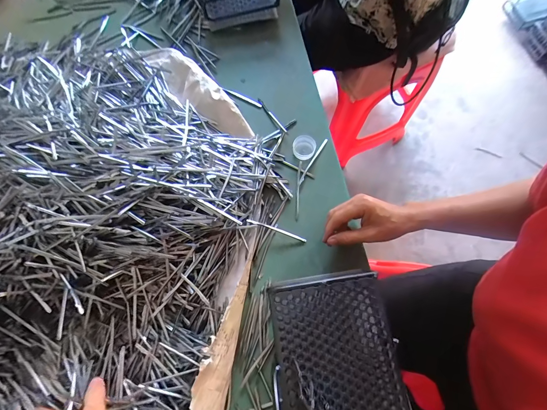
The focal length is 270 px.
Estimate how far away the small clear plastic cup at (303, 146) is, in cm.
48.3
